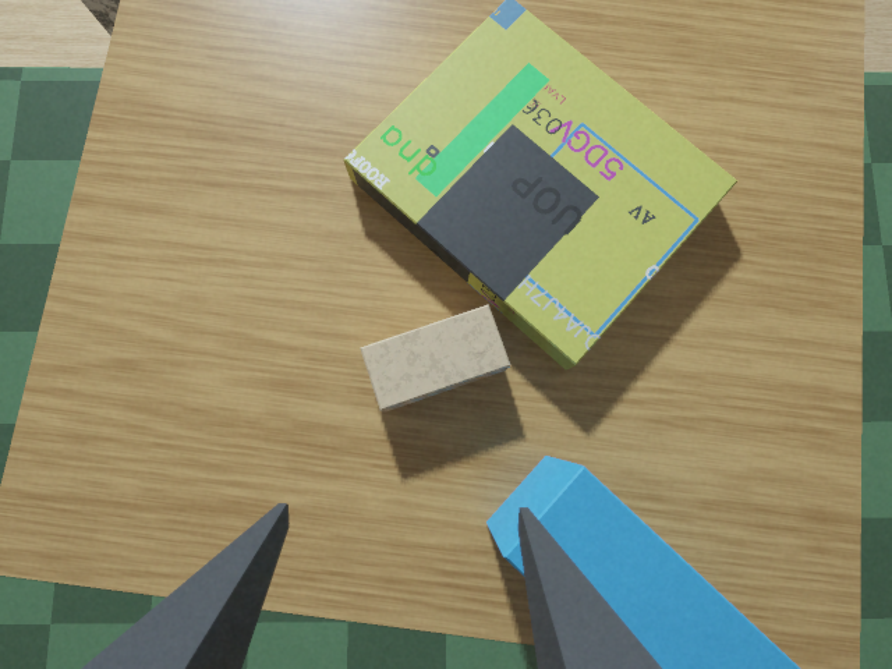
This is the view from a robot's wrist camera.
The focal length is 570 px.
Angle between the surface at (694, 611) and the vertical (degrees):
90
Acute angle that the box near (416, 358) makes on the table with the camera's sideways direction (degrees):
19
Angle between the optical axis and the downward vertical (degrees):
9
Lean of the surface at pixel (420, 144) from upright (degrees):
90
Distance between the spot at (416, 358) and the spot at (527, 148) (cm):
12
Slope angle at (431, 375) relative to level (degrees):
0
